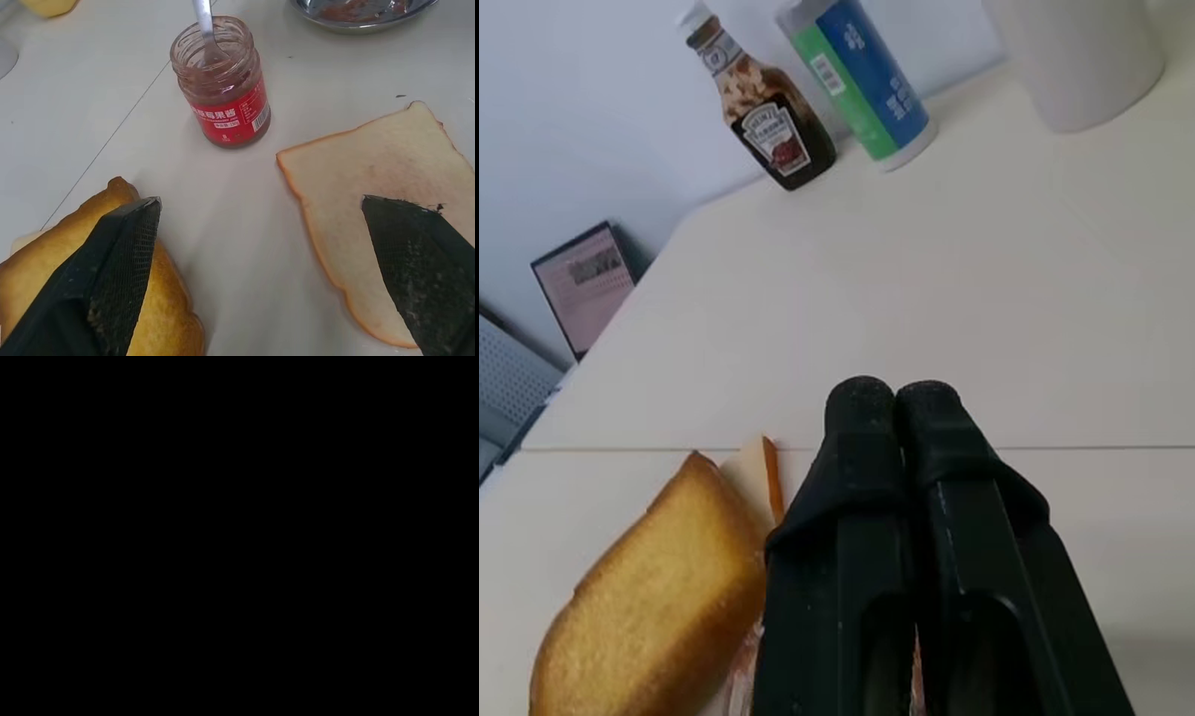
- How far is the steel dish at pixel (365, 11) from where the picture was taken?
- 277 mm
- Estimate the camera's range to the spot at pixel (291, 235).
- 195 mm
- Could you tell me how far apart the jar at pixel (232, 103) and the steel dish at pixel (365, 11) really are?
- 188 mm
